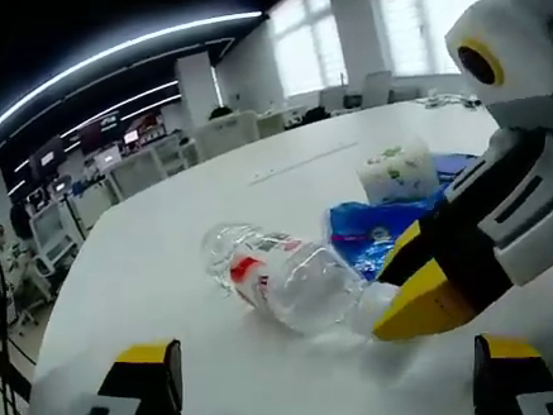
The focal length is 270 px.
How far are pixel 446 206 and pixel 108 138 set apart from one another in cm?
352.3

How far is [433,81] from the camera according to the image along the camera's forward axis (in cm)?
213.5

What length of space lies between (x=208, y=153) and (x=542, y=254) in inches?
81.28

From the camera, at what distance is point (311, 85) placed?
387.1cm

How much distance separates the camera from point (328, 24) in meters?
3.018

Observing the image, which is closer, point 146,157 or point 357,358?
point 357,358

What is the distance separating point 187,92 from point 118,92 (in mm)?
1823

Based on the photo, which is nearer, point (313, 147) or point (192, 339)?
point (192, 339)

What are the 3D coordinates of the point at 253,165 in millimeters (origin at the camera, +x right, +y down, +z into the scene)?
(-61, -111, 701)

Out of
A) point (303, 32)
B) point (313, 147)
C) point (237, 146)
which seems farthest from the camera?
point (303, 32)

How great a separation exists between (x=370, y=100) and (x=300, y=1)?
8.252ft

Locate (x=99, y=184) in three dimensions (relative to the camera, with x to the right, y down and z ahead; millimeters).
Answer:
(-3391, -503, 4269)

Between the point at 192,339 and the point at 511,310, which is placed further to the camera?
the point at 192,339

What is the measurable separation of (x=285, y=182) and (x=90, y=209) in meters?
5.234

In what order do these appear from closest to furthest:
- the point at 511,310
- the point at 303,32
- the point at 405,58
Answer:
the point at 511,310
the point at 405,58
the point at 303,32

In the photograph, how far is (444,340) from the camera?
0.399 ft

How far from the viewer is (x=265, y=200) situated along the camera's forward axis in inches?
17.00

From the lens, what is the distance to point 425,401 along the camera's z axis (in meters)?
0.094

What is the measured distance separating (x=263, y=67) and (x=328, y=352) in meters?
5.446

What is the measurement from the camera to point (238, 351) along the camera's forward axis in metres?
0.170

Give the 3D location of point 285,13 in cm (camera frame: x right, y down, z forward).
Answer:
(-0.4, -323.0, 361.0)

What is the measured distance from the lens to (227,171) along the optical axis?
0.742m

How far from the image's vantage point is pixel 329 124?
1.075m
